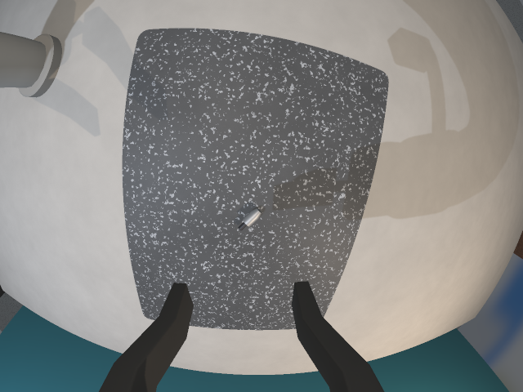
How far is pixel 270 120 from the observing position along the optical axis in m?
0.214

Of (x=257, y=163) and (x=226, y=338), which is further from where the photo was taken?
(x=226, y=338)

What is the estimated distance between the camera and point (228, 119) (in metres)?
0.209

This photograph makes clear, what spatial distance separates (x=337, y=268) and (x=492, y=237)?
0.566 metres

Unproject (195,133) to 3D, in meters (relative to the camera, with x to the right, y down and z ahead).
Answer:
(-0.068, -0.065, 0.210)

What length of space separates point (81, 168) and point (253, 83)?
230 millimetres

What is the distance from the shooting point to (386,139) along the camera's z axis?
0.235 meters

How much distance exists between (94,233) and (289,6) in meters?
0.371

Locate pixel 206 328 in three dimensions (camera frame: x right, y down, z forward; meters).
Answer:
(-0.089, 0.217, 0.299)

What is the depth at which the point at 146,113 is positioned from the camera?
0.643ft

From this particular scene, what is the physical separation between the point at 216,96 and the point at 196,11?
0.109 m

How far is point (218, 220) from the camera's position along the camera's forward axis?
0.795 feet

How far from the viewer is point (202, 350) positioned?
31.9 centimetres

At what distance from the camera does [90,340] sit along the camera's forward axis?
0.981 ft

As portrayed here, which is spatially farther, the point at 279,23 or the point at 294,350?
the point at 294,350

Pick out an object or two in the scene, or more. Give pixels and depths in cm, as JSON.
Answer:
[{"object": "plug", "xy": [250, 219], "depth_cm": 23.3}]

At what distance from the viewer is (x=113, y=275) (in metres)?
0.252

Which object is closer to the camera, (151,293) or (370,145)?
(370,145)
